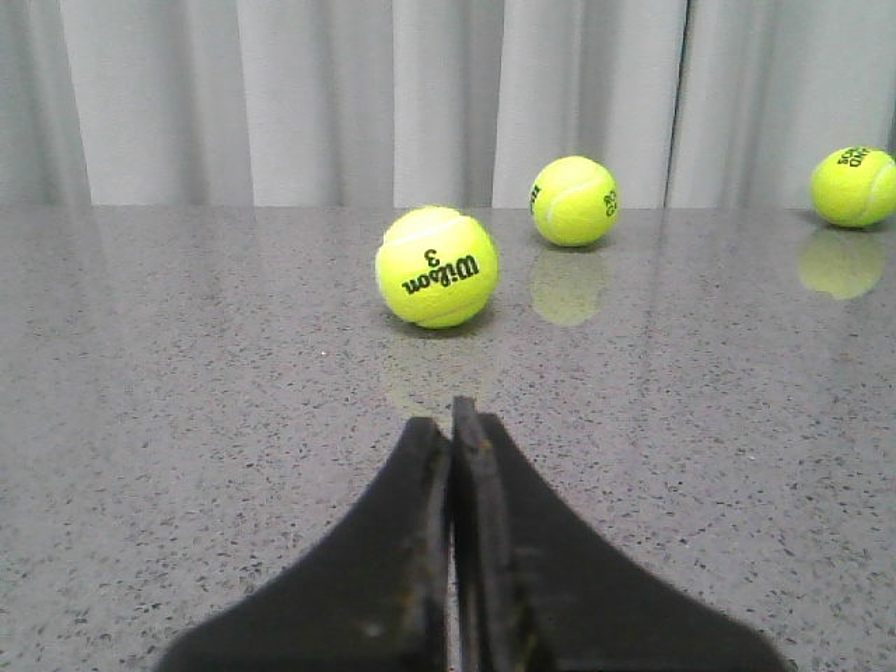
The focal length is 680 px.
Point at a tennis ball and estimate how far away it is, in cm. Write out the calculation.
Pixel: (437, 255)
Edges: (409, 321), (462, 214)
Apparent span = sqrt((462 - 409)**2 + (321 - 214)**2) = 119 px
Real span ~ 6.7 cm
Distance from the camera = focal length * real span / apparent span = 680 * 6.7 / 119 = 38.3 cm
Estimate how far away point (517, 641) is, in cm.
6.6
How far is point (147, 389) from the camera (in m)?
0.34
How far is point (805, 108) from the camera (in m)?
0.65
